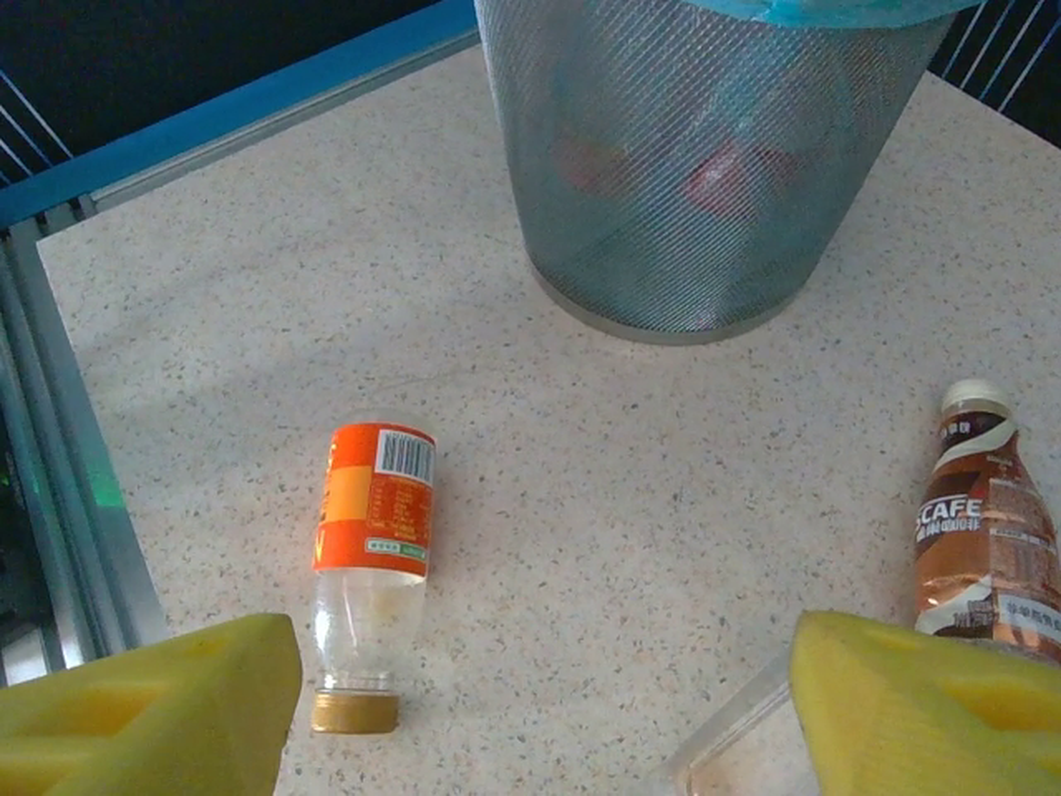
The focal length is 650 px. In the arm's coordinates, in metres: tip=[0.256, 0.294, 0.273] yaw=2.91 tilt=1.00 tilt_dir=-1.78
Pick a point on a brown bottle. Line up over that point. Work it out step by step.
Brown bottle: pixel (988, 581)
Spot straight below the gripper: (563, 750)
Gap right in the image ≈ 0.194 m
Gap up in the image ≈ 0.062 m
Image right, in the arm's axes = (cos(yaw), sin(yaw)) = (cos(2.91), sin(2.91)) = (-0.973, 0.230)
Image up, in the arm's axes = (-sin(yaw), cos(yaw)) = (-0.230, -0.973)
Move = gap right × image right + gap up × image up = 0.194 × (-0.973, 0.230) + 0.062 × (-0.230, -0.973) = (-0.203, -0.016) m
Goal = tip + move = (0.256, 0.294) + (-0.203, -0.016) = (0.053, 0.278) m
Length of the move = √((-0.203)² + (-0.016)²) = 0.204 m
Lined up before the move (within 0.02 m)? 0.204 ≥ 0.02, so no
